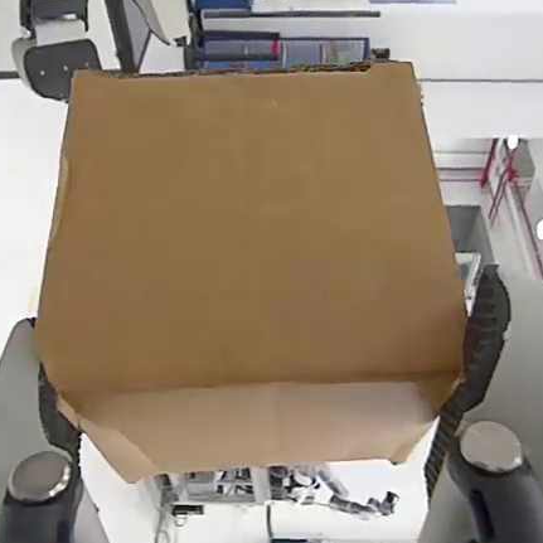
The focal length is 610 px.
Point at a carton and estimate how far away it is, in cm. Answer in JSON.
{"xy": [247, 245], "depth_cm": 11.3}
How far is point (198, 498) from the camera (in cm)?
469.0
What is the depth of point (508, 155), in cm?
797.9
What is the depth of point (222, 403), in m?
0.109
